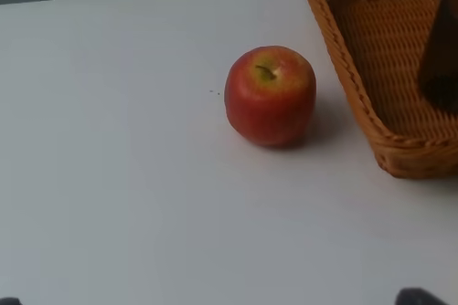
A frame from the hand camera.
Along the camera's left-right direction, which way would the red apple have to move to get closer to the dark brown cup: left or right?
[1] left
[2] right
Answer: 2
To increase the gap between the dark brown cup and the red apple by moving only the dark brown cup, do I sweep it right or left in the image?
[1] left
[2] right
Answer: 2
